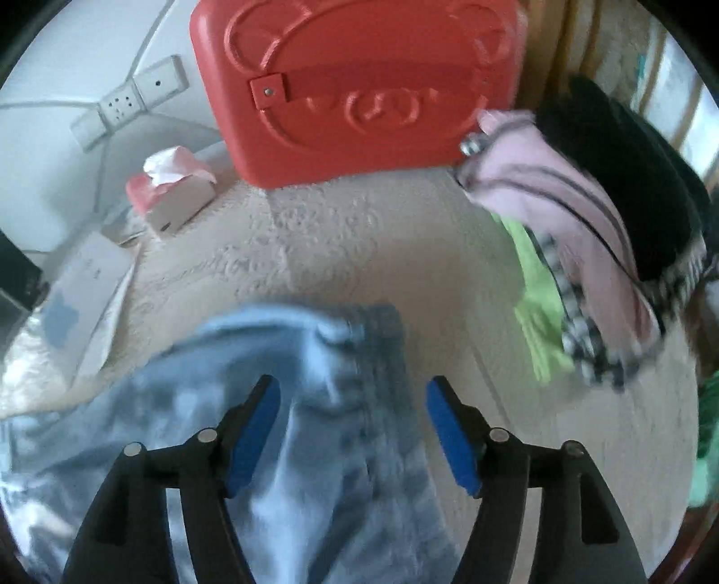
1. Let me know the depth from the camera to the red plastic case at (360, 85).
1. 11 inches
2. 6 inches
2. 6 inches
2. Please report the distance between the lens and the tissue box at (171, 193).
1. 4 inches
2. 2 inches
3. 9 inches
3. 9 inches
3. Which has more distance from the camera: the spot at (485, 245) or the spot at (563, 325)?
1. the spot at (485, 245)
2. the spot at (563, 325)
1. the spot at (485, 245)
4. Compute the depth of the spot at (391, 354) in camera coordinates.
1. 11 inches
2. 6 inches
2. 6 inches
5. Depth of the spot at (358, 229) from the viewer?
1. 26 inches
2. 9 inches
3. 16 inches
2. 9 inches
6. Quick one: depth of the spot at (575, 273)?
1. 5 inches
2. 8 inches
1. 5 inches
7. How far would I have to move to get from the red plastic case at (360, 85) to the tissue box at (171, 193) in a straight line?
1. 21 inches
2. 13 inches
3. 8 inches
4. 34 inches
3. 8 inches
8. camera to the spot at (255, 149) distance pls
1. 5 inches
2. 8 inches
2. 8 inches
